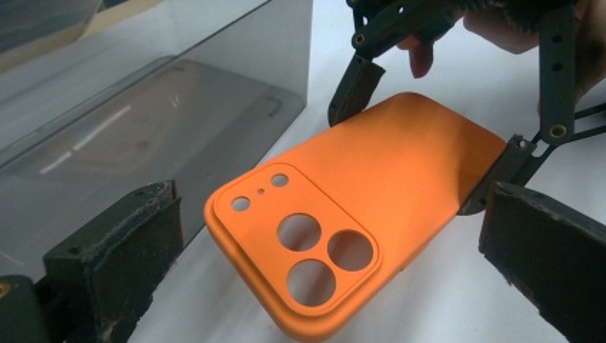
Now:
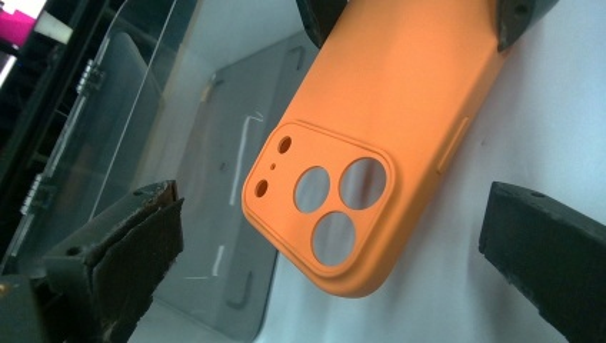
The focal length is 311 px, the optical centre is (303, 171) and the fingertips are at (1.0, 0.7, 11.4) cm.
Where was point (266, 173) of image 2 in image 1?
[251, 194]
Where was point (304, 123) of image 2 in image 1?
[305, 174]
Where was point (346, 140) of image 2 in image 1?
[344, 210]
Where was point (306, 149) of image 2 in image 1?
[303, 196]
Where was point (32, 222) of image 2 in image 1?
out of view
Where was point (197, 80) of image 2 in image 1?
[151, 45]
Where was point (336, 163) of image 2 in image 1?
[331, 223]
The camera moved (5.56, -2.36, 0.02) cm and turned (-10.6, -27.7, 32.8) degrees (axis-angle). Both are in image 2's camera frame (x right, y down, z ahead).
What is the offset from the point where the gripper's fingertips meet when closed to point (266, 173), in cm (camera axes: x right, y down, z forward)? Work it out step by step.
Same point in image 1: (251, 194)
Lens distortion: small
Without the rotation = (251, 194) rotated by (10.6, 27.7, -32.8) degrees = (402, 120)
Parallax in x = 402 - 266 = 136 px
Pixels from centre = 402 - 303 = 99 px
Depth = (focal length * move right - pixels from centre * move ahead) / parallax = (311 * 5.56 - 99 * 0.02) / 136 = (1729.16 - 1.98) / 136 = 1727.18 / 136 = 12.7 cm
Right of the camera = (x - centre x) * depth / focal length = (266 - 303) * 12.7 / 311 = -1.5 cm
Down from the camera = (y - centre y) * depth / focal length = (173 - 171) * 12.7 / 311 = 0.1 cm
Offset = (right, down, depth) - fingertips = (-1.5, 0.1, 12.7) - (1.0, 0.7, 11.4) = (-2.5, -0.6, 1.3) cm
Between the fingers? maybe
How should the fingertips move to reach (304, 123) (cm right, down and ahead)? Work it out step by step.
Same point in image 1: (305, 174)
Lens distortion: small
Without the rotation = (305, 174) rotated by (10.6, 27.7, -32.8) degrees = (445, 66)
Parallax in x = 445 - 304 = 141 px
Pixels from centre = 445 - 303 = 142 px
Depth = (focal length * move right - pixels from centre * move ahead) / parallax = (311 * 5.56 - 142 * 0.02) / 141 = (1729.16 - 2.84) / 141 = 1726.32 / 141 = 12.2 cm
Right of the camera = (x - centre x) * depth / focal length = (304 - 303) * 12.2 / 311 = 0.0 cm
Down from the camera = (y - centre y) * depth / focal length = (123 - 171) * 12.2 / 311 = -1.9 cm
Offset = (right, down, depth) - fingertips = (0.0, -1.9, 12.2) - (1.0, 0.7, 11.4) = (-1.0, -2.6, 0.8) cm
Between the fingers? no
